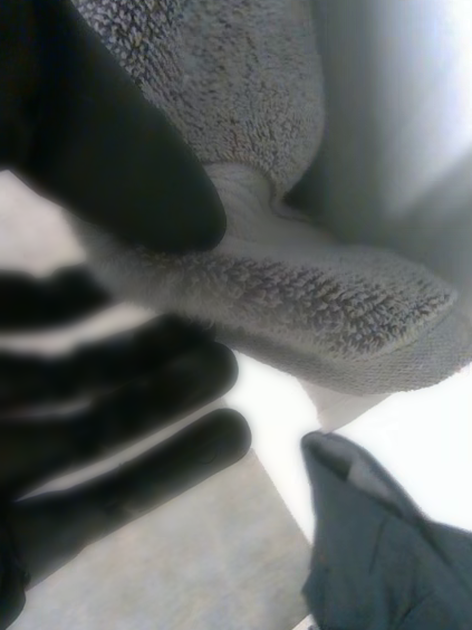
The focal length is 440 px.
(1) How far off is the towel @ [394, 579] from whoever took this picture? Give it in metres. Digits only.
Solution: 0.325
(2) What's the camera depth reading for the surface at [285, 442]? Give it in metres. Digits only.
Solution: 0.555
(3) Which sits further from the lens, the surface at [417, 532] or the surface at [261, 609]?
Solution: surface at [261, 609]
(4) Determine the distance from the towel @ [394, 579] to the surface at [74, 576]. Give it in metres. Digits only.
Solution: 0.466
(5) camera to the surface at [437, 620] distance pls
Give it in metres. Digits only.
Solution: 0.306
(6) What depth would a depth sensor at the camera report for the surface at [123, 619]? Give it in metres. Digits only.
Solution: 0.594
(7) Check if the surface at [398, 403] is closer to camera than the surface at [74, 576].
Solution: yes
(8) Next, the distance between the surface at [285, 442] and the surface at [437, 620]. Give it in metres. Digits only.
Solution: 0.269
